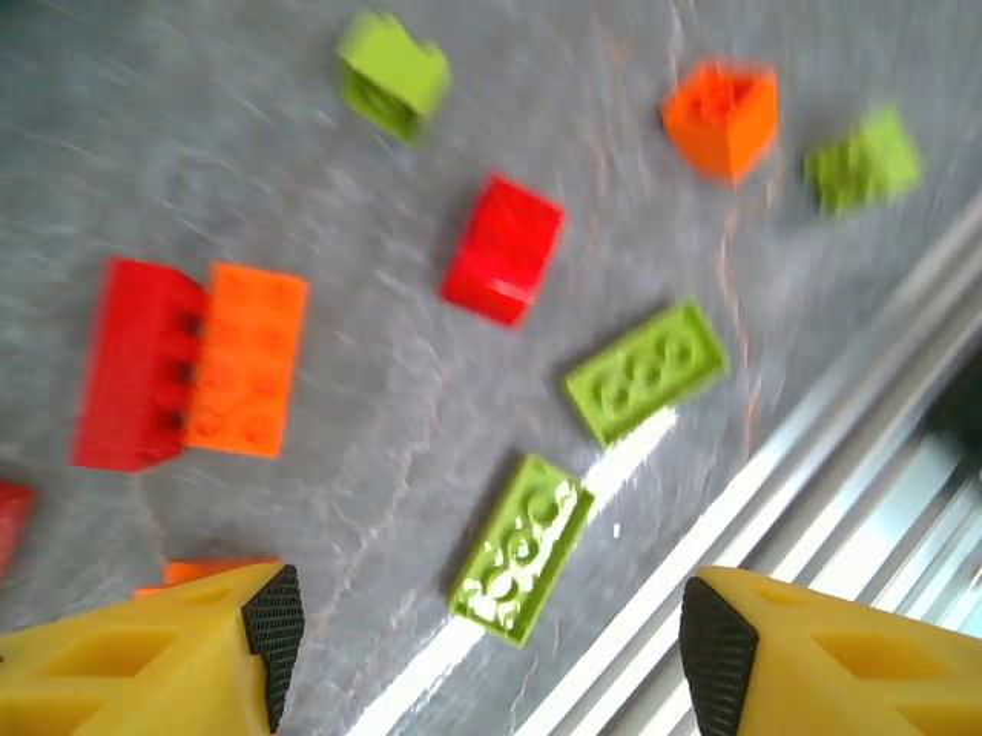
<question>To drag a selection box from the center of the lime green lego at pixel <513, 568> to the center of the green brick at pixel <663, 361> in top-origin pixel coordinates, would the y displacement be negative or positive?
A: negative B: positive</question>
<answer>A</answer>
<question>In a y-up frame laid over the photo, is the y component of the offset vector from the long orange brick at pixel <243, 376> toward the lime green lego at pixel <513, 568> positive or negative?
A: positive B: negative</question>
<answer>B</answer>
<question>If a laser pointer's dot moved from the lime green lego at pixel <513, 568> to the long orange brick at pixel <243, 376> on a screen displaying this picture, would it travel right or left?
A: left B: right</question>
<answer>A</answer>
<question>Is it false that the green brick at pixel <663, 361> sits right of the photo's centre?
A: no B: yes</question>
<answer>A</answer>
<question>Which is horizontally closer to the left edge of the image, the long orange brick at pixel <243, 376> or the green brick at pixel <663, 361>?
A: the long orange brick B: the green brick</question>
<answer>A</answer>
